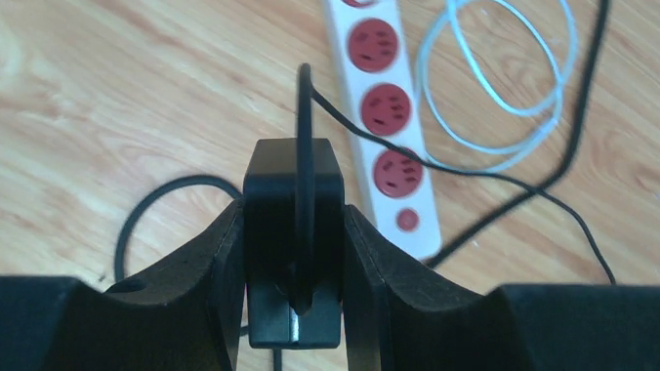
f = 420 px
Input: Locate a free red socket and estimate the distance from the camera (centimetres).
Output: (x=386, y=108), 29.3 cm
Input: Find a chunky black plug. Give the pixel, then the depth in centimetres.
Output: (x=293, y=203), 12.8 cm
Input: Need depth of the white power strip from the camera. [centimetres] Leave out the unit.
Output: 29.6
